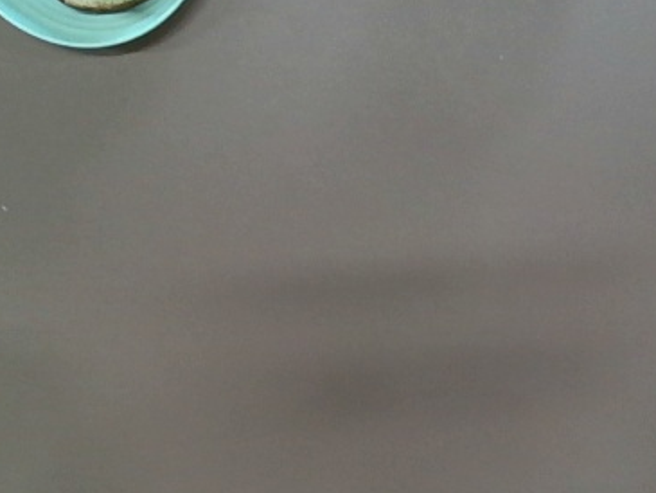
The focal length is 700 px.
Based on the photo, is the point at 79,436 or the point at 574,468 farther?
the point at 79,436

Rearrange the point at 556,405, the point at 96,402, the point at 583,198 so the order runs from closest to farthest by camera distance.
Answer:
the point at 583,198 → the point at 556,405 → the point at 96,402

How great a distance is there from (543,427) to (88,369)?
0.391 meters

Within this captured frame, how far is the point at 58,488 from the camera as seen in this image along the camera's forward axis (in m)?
0.644

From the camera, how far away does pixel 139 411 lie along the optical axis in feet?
2.024

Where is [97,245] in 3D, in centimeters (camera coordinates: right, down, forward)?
(-18.7, 0.0, 59.3)

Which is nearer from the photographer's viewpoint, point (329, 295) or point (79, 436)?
point (329, 295)

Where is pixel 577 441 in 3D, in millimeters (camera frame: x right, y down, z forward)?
(212, 166, 566)

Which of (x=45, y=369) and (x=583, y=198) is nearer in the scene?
(x=583, y=198)

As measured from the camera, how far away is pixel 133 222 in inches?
23.03

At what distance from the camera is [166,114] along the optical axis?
0.564 m

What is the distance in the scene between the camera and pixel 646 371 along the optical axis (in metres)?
0.546

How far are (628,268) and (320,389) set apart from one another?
0.271 m

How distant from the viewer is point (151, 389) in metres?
0.611

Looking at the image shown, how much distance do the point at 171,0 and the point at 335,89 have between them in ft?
0.440

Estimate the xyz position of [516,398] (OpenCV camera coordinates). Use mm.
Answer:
(158, 127, 566)

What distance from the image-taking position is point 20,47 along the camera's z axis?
1.874 feet

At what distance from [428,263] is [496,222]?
6.3 cm

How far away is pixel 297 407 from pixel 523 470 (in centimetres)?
20.2

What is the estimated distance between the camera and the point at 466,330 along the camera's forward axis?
1.840ft

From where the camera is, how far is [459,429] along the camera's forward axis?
57.9cm

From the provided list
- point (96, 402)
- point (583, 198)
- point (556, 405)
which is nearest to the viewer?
point (583, 198)

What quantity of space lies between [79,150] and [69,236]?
0.072 metres
